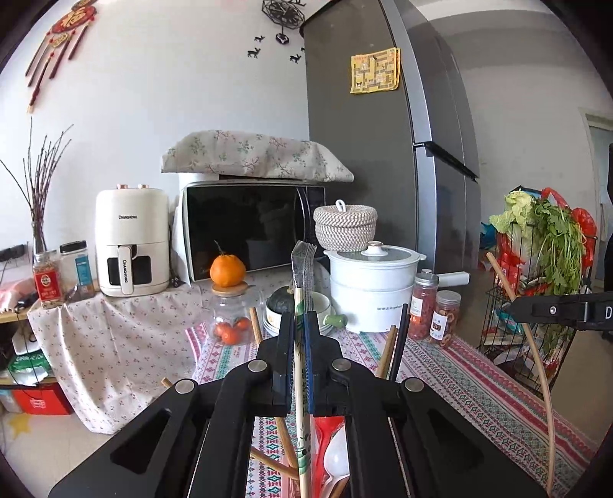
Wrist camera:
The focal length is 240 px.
Operator: From the viewpoint of this shot, is the cloth-draped microwave @ column 253, row 226 under 1400 millimetres away? (yes/no)
Robot: Yes.
Operator: Give me the range from the camera to pixel column 464, row 370. Report lengths in millimeters. Roughly is fine. Reply in plain English.
Robot: From the viewpoint of this photo, pixel column 464, row 370 is 338 millimetres away.
Operator: Compared to the woven basket @ column 345, row 226, how much farther from the lens is pixel column 464, row 92? Report lengths in millimeters. Roughly is fine. Reply in plain English.
Robot: The front-to-back separation from the woven basket @ column 345, row 226 back to pixel column 464, row 92 is 385 millimetres.
Operator: Which of these two is further from the camera: the orange @ column 227, row 271, pixel column 291, row 360? Reply in plain English.
Robot: Between the orange @ column 227, row 271 and pixel column 291, row 360, the one lying at greater depth is the orange @ column 227, row 271.
Operator: In this picture, how far from the camera is the grey refrigerator @ column 383, row 134? Report lengths in millimeters. Roughly is fine. Reply in plain English.
Robot: The distance between the lens and the grey refrigerator @ column 383, row 134 is 738 millimetres.
Operator: Tell me the distance between the orange @ column 227, row 271 and the white electric pot @ column 374, row 287. Report lengths in millimeters. Roughly is fine. Reply in plain English.
Robot: The straight-line distance between the orange @ column 227, row 271 and the white electric pot @ column 374, row 287 is 321 millimetres.
